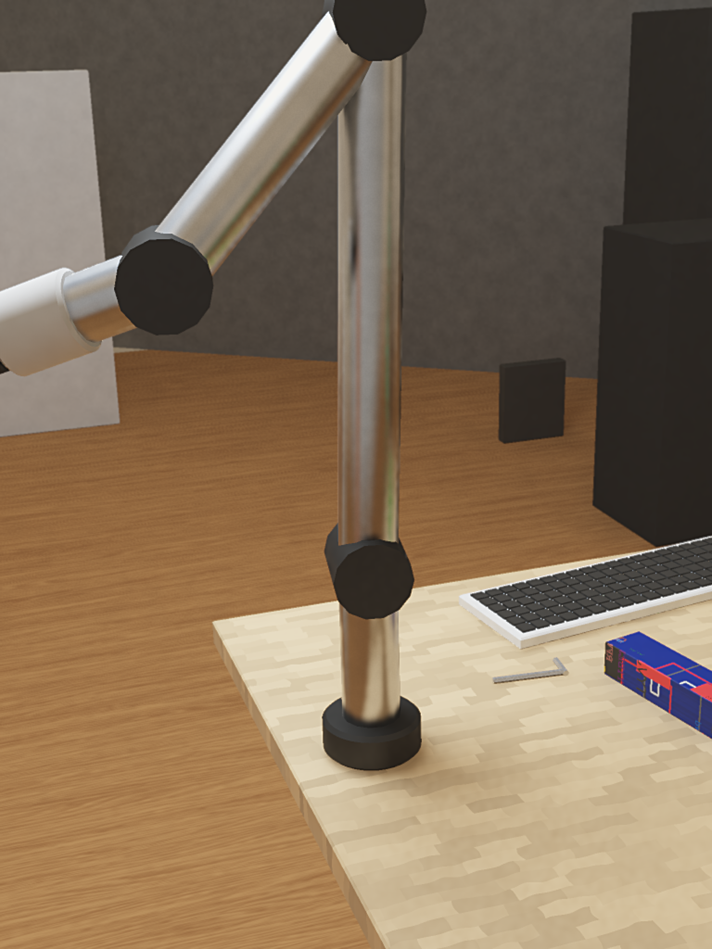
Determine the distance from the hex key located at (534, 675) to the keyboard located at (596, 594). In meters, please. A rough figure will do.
It's about 0.2 m.
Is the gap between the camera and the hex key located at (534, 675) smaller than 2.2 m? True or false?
true
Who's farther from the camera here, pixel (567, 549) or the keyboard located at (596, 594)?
It's pixel (567, 549).
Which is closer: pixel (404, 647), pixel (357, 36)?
pixel (357, 36)
